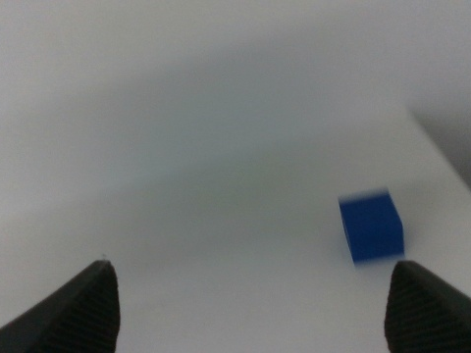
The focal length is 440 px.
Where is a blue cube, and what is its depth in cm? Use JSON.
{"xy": [373, 226], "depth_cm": 40.4}
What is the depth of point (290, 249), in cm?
48.4
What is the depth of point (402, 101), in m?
0.632
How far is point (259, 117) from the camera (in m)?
0.633
